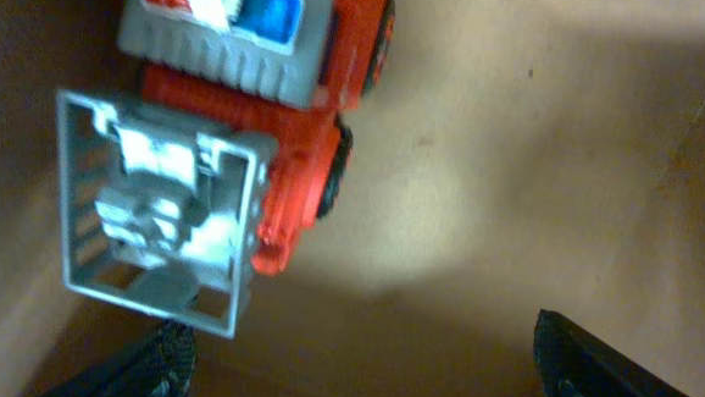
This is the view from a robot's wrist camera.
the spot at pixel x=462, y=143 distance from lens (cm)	15.0
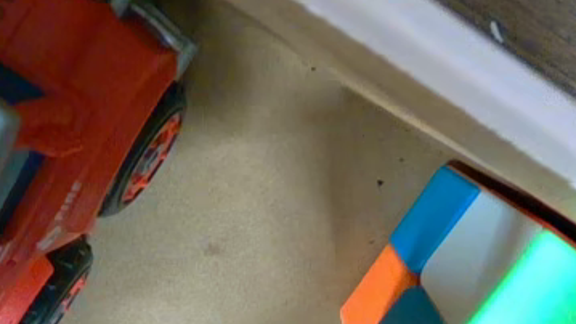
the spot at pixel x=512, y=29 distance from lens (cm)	13.1
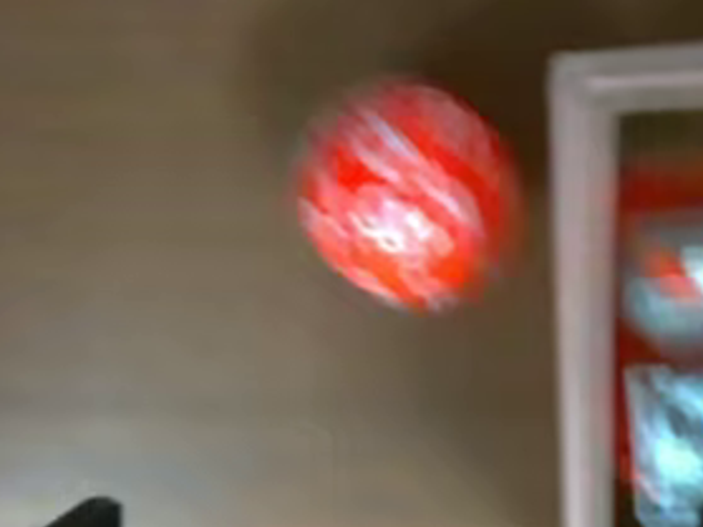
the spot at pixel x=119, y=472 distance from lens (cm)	32.8
